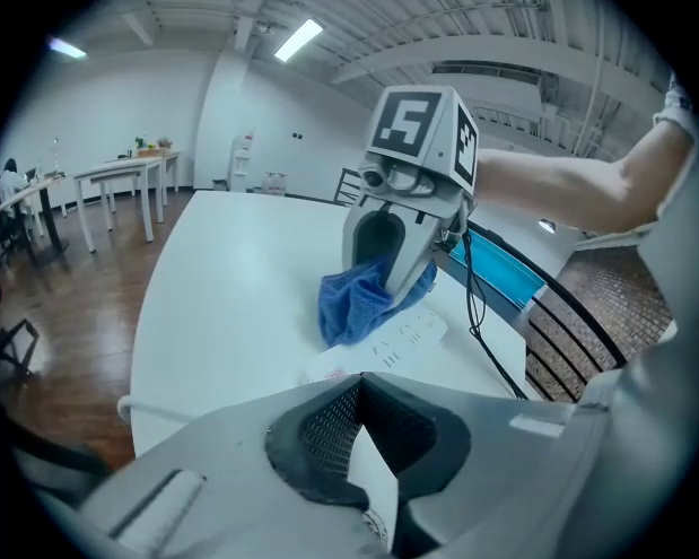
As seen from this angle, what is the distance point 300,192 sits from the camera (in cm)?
348.7

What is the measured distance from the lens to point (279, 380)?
0.375ft

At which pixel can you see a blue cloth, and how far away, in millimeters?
[355,305], 129 millimeters

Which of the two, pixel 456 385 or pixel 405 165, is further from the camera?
pixel 456 385

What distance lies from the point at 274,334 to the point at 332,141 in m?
4.221

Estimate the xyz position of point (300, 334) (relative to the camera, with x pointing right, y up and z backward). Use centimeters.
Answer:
(-4.7, -5.3, -15.5)

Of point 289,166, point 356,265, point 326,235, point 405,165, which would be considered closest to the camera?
point 405,165

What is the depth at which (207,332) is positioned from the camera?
0.119 m

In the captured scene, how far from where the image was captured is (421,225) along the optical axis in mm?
128

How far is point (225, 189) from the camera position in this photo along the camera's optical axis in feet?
7.965

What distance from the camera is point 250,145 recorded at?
2246 millimetres

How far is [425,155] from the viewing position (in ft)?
0.306

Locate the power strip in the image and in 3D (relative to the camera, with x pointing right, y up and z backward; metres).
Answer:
[392,342], at (0.040, -0.059, -0.150)

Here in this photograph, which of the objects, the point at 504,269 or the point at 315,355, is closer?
the point at 315,355

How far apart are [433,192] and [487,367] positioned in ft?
0.817

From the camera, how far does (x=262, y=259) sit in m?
0.229

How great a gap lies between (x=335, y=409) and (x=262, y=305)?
13.4cm

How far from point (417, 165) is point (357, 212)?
0.083 metres

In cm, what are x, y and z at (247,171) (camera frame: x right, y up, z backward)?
(-183.5, 195.1, -250.5)
